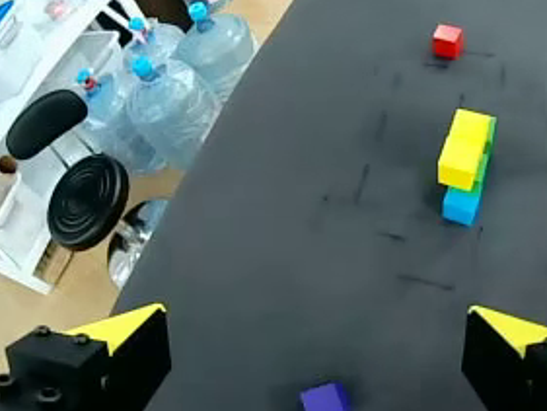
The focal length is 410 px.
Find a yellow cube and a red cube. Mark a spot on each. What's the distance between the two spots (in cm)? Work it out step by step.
Yellow cube: at (462, 154), depth: about 31.8 cm
Red cube: at (448, 37), depth: about 47.5 cm
Gap in the image plane: about 15.6 cm
Depth gap = 47.5 - 31.8 = 15.7 cm
Straight-line distance = sqrt(gap in the image plane^2 + depth gap^2) = sqrt(15.6^2 + 15.7^2) = 22.1 cm
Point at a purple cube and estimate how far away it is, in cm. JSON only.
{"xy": [324, 402], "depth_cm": 29.1}
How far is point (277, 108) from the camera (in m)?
0.519
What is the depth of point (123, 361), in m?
0.078
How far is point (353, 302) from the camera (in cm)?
36.3
